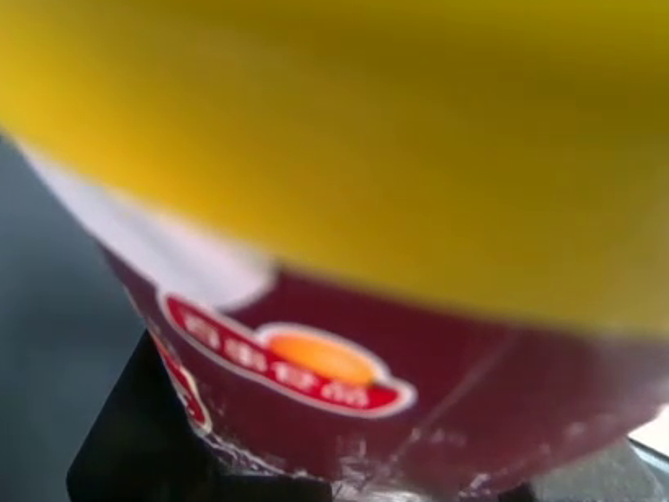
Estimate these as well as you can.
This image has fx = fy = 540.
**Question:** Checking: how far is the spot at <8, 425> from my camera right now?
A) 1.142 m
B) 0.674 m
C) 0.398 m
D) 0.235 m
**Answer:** D)

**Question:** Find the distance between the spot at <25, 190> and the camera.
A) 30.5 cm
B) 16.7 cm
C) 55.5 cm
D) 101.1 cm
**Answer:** A)

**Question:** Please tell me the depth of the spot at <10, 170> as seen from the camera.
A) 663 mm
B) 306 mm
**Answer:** B)

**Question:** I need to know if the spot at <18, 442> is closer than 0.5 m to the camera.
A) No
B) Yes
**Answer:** B)

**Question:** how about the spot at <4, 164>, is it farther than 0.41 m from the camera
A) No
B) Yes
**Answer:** A)

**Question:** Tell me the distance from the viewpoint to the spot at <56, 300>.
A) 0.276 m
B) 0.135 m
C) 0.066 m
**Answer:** A)

